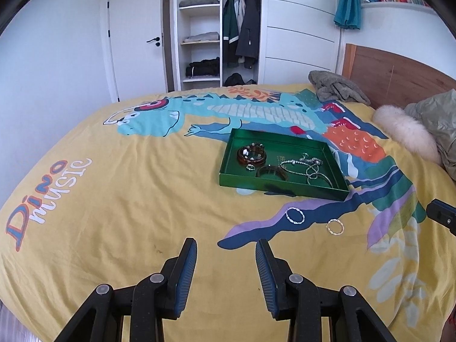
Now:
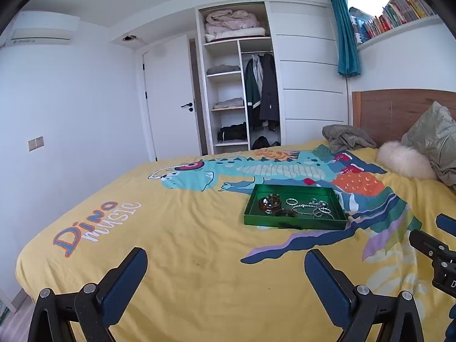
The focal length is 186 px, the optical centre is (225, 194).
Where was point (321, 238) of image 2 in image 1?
[319, 212]
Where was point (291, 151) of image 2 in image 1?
[271, 91]
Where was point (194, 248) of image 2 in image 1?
[154, 226]
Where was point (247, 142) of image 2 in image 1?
[219, 78]
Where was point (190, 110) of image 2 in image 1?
[157, 45]
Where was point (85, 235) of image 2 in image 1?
[32, 215]
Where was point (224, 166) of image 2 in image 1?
[192, 104]
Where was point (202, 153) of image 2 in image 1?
[168, 90]
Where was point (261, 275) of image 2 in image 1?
[247, 269]
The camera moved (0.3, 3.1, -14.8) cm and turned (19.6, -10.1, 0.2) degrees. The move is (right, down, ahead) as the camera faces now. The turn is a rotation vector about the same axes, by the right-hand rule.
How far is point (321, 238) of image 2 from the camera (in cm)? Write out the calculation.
Same point in image 1: (319, 212)
Lens distortion: too large to triangulate
Depth by eye ≈ 42.7 cm
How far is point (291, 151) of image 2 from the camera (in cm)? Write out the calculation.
Same point in image 1: (271, 91)
Lens distortion: too large to triangulate
Depth by eye ≈ 125.2 cm
